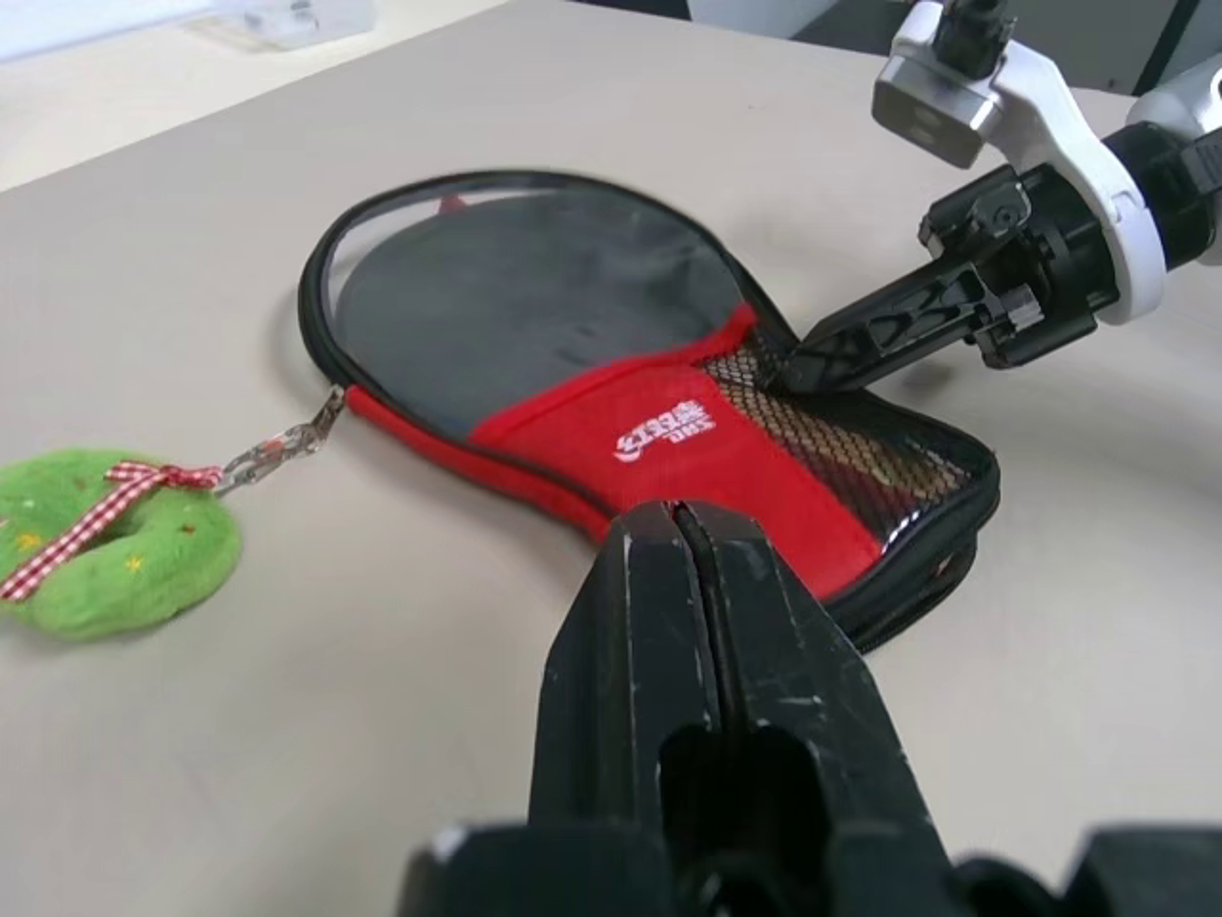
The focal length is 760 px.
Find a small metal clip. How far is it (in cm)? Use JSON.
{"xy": [298, 440], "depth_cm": 26.3}
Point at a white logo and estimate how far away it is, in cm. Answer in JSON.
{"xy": [684, 421], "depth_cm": 24.7}
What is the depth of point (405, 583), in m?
0.223
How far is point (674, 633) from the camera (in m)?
0.066
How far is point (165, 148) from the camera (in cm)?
45.7
